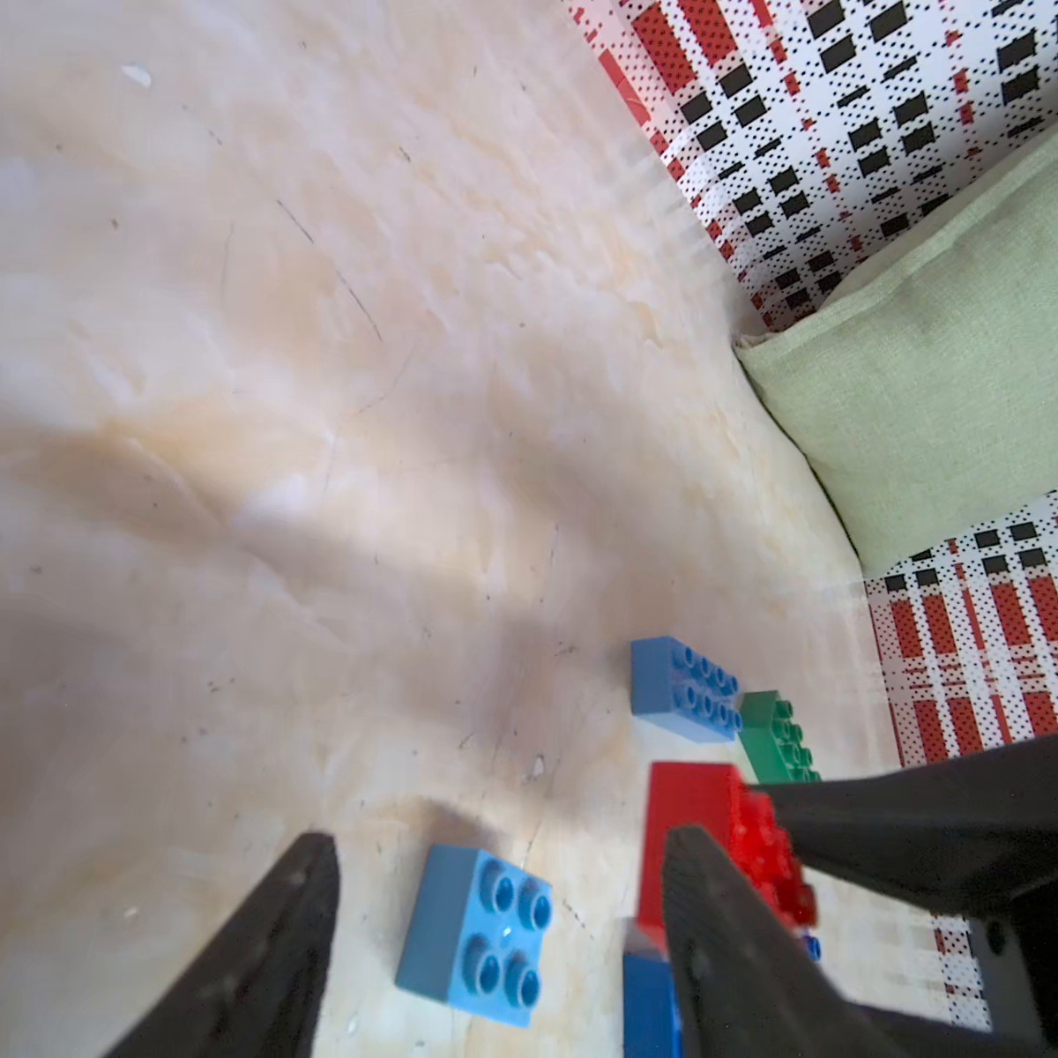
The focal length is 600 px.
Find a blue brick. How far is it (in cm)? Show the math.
Position in the image: (486, 909)
Opposite edges: (413, 915), (540, 949)
Size in the image = √((540 - 413)² + (949 - 915)²) = 131 px
Actual size ≈ 3.6 cm
Distance = focal length · actual size / size in the image = 600 · 3.6 / 131 = 16.5 cm
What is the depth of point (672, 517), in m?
0.340
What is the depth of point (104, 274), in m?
0.136
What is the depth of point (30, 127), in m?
0.131
